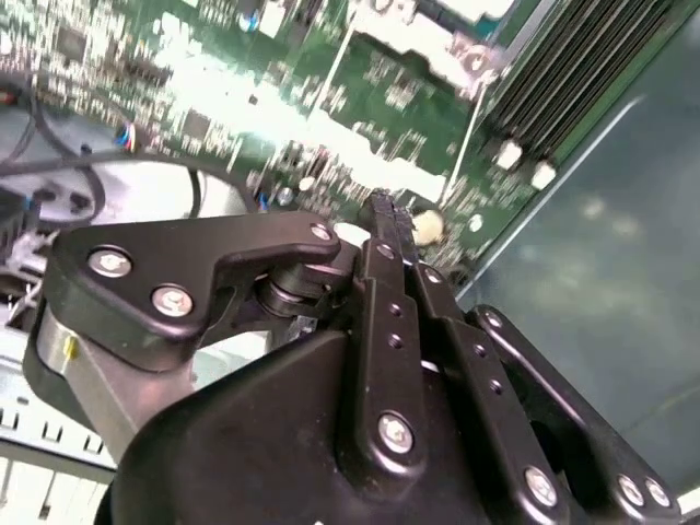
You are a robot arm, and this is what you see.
**Question:** Looking at this photo, what's the depth of the point at <175, 290>?
Options: 2.9 inches | 1.4 inches
**Answer:** 2.9 inches

**Question:** How far back from the lens is the point at <620, 348>?
Options: 6.1 inches | 17.4 inches | 3.6 inches | 10.3 inches
**Answer:** 10.3 inches

**Question:** Tell me how far into the scene the point at <424, 302> sits, measured from the camera.
Options: 8.8 inches | 4.4 inches
**Answer:** 4.4 inches

**Question:** Relative to the point at <121, 345>, how far back does the point at <650, 303> sit?
Options: 6.5 inches | 3.8 inches
**Answer:** 6.5 inches

**Question:** distance camera the point at <404, 150>
Options: 83.7 inches | 8.2 inches | 38.7 inches | 17.8 inches
**Answer:** 8.2 inches

**Question:** depth of the point at <270, 95>
Options: 11.8 inches | 5.0 inches | 3.3 inches | 7.7 inches
**Answer:** 7.7 inches

**Question:** Say how far the point at <175, 290> is from the point at <270, 95>.
Options: 18.7 inches | 8.5 inches | 5.8 inches | 12.6 inches
**Answer:** 5.8 inches

**Question:** What is the distance between the point at <121, 345> and the point at <620, 348>, measured point to point?
Options: 16.8 inches | 25.4 inches | 11.1 inches
**Answer:** 11.1 inches

